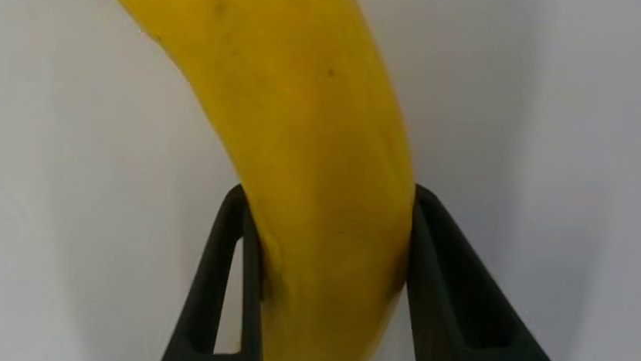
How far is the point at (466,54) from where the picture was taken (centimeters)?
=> 13 centimeters
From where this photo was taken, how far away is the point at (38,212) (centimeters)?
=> 15 centimeters
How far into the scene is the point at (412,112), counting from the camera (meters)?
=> 0.14 meters
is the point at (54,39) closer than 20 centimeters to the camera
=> Yes
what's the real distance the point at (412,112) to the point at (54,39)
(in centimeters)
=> 10 centimeters
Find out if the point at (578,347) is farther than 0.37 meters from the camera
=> No
